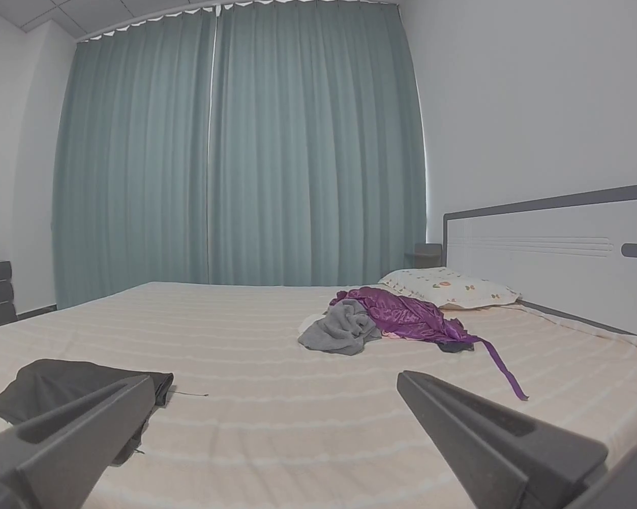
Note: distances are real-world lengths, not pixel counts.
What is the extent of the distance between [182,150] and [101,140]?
853mm

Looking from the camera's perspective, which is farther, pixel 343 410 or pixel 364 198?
pixel 364 198

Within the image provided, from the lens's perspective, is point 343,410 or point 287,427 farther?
point 343,410

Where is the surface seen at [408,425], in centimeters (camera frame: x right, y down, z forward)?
(15.3, 27.1, 37.8)

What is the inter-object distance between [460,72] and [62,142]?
10.898ft

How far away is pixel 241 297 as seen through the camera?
1.280 m

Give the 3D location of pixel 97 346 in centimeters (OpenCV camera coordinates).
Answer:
(-57.9, 25.5, 52.8)

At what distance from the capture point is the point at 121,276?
5.906ft

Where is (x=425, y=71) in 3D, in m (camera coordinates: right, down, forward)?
(0.882, -1.385, 1.761)

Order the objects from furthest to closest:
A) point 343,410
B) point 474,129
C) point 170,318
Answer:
point 474,129, point 170,318, point 343,410

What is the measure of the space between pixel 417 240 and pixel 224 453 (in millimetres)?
1974

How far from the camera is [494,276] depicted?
123.9 cm

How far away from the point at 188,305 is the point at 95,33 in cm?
305.0

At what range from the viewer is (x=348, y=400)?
453mm

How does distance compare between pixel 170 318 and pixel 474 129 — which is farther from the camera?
pixel 474 129

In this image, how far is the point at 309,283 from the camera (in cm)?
194.3

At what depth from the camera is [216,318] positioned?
0.894 metres

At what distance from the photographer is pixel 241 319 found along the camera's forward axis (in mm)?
913

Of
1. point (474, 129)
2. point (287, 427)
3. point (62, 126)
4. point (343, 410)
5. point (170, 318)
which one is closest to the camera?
point (287, 427)

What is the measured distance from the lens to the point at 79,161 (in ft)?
5.521

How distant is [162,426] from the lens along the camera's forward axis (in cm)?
31.9

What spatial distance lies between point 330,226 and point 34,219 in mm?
2570

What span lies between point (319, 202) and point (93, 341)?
5.342ft
